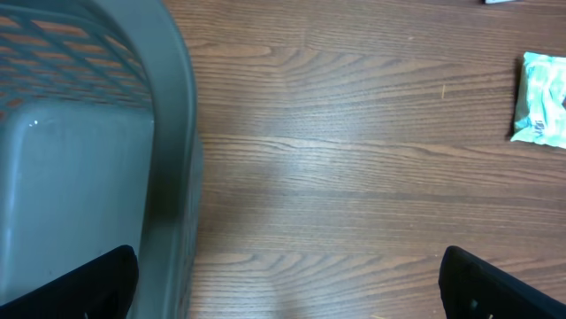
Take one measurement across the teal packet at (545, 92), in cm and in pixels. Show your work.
Real size ≈ 12.2 cm
Endpoints: (538, 144), (550, 57)
Size in pixels = √((550 − 538)² + (144 − 57)²) = 88 px
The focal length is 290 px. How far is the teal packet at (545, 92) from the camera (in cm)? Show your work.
Distance from the camera = focal length × real size ÷ size in pixels = 290 × 12.2 ÷ 88 = 40.2 cm
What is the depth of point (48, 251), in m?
0.354
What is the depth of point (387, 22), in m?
0.406
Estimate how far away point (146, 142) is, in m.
0.366
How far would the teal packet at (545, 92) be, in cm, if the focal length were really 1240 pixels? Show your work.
Distance from the camera = focal length × real size ÷ size in pixels = 1240 × 12.2 ÷ 88 = 171.9 cm
